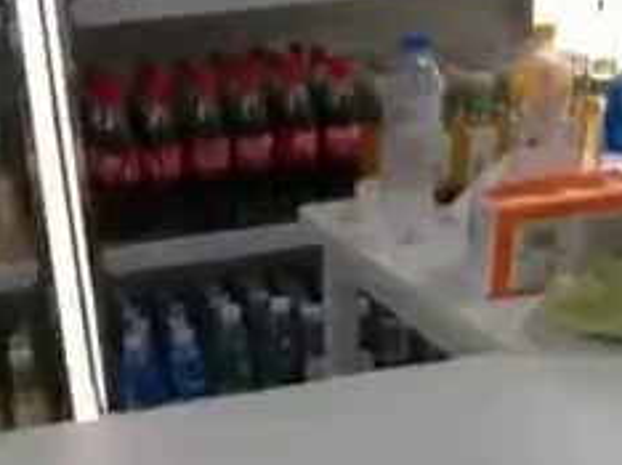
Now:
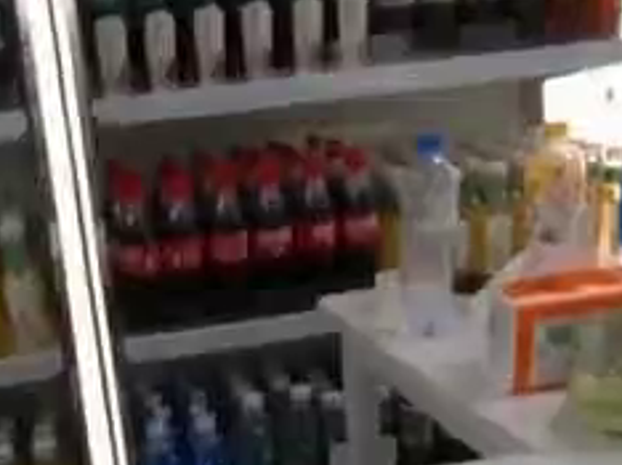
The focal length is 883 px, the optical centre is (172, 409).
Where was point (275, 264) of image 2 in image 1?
[256, 172]
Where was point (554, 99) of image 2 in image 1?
[543, 8]
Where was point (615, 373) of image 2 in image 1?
[593, 275]
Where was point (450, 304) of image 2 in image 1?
[431, 212]
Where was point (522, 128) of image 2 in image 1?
[510, 39]
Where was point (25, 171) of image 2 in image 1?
out of view
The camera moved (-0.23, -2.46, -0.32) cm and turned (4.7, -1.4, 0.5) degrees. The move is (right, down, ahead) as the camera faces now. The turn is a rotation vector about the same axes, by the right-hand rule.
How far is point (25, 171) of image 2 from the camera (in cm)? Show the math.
Same point in image 1: out of view, so can't triangulate
Estimated depth ≈ 163.0 cm
